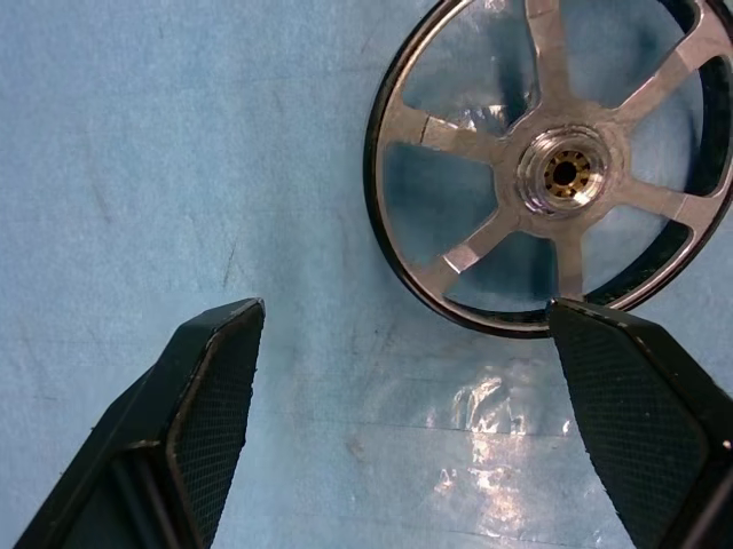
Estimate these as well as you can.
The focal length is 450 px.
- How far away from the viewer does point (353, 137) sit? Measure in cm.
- 13.2 centimeters.
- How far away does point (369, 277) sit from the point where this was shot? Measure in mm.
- 141 millimeters.
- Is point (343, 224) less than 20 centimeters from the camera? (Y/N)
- Y.
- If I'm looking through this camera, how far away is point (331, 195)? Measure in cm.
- 13.7 centimeters.
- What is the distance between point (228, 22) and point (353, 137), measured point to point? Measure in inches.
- 2.0 inches.
